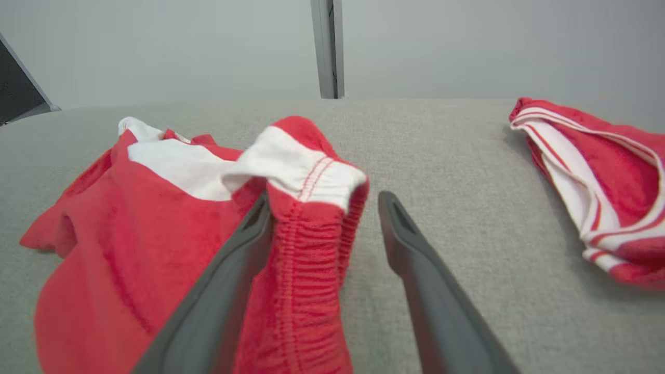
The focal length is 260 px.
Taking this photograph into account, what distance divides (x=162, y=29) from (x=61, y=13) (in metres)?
0.31

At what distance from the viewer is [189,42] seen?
62.1cm

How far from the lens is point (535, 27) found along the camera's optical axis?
482 mm

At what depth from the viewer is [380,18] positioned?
20.74 inches

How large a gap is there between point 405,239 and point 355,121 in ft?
0.77

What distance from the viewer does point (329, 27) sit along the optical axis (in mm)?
568

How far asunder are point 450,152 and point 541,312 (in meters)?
0.15

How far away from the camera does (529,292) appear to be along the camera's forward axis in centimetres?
13.4

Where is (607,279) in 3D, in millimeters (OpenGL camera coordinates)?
(159, -54, -135)

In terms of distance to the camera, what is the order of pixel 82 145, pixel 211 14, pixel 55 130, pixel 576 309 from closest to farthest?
pixel 576 309 → pixel 82 145 → pixel 55 130 → pixel 211 14

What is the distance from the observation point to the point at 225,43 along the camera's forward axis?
610 millimetres

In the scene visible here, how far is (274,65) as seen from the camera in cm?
62.5

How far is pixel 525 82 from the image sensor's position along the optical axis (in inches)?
21.46

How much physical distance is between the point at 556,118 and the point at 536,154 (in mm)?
36

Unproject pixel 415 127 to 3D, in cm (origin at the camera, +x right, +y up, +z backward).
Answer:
(9.3, 6.3, -27.7)

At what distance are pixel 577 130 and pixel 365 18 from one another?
47.0cm

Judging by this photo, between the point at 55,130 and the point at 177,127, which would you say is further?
the point at 55,130

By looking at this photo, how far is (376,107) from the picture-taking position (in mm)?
335

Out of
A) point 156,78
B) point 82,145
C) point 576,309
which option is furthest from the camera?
point 156,78

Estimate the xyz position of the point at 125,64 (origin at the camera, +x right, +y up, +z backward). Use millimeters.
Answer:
(-574, 337, -685)

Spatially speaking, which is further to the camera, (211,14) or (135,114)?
(211,14)

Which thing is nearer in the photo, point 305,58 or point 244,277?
point 244,277

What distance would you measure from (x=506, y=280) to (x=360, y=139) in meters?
0.17
